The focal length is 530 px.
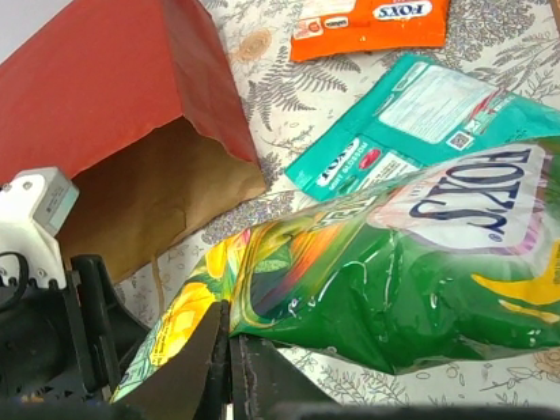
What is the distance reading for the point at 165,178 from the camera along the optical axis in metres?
0.518

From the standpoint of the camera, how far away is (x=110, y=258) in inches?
19.93

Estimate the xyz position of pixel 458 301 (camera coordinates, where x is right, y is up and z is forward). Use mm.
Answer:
(34, -18, 105)

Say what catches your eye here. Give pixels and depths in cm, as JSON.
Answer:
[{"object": "green packet", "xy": [446, 272], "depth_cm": 10.7}, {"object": "teal packet", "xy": [405, 116], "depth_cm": 38.6}]

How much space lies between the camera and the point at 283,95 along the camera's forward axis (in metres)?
0.491

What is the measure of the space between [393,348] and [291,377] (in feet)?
0.093

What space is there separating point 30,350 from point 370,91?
304 mm

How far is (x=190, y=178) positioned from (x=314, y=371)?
0.751 ft

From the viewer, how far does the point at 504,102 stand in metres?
0.351

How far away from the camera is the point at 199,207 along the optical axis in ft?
1.562

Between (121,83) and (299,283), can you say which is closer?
(299,283)

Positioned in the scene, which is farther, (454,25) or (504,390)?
(454,25)

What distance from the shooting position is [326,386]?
0.341 metres

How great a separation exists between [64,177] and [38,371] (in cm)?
12.1

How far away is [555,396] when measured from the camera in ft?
0.913

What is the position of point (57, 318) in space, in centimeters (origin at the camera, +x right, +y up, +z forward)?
(-13.9, -6.8, 31.7)

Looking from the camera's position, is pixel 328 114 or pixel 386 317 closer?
pixel 386 317

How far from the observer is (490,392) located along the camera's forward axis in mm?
294
